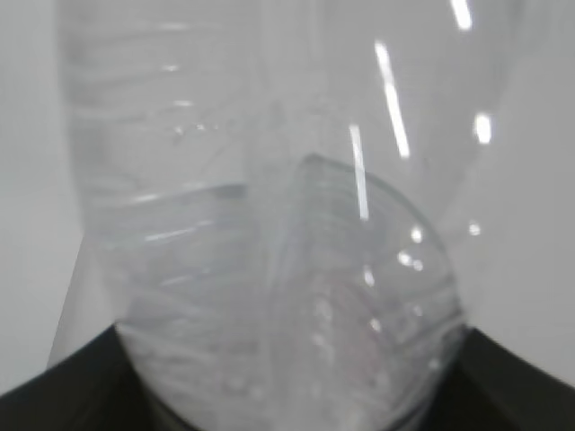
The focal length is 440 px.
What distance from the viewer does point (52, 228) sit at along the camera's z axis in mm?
443

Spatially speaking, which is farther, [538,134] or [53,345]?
[53,345]

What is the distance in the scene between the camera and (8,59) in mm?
384

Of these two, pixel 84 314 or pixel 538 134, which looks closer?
pixel 538 134

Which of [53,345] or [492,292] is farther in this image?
[53,345]

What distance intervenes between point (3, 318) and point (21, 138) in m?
0.16

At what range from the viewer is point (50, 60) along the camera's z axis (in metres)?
0.44

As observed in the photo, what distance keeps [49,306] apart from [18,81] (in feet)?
0.71

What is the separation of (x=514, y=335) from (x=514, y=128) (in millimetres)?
167

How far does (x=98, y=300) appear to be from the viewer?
0.45 m

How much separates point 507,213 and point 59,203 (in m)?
0.42

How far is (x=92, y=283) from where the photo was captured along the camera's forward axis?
0.46 metres

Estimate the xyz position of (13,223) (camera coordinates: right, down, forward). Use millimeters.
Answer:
(-243, 21, 391)

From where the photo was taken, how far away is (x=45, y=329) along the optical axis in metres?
0.43

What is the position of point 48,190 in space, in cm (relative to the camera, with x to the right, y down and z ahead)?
(-23.6, -0.8, 43.7)

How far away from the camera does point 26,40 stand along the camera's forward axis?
0.41m

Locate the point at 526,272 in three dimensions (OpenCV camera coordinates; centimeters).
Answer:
(19.1, 5.9, 35.7)

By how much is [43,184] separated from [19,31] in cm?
13.9

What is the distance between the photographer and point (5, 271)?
1.255 ft

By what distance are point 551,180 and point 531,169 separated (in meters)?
0.02

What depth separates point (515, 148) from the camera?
361 mm
